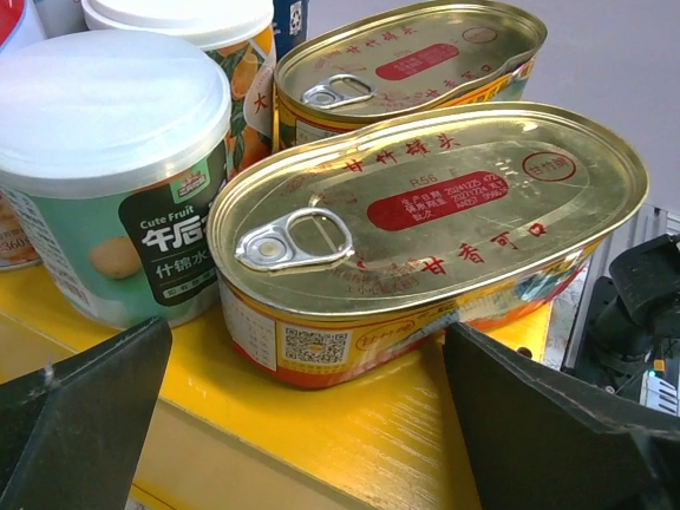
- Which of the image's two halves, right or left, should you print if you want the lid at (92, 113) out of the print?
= right
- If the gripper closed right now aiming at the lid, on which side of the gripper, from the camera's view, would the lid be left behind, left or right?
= left
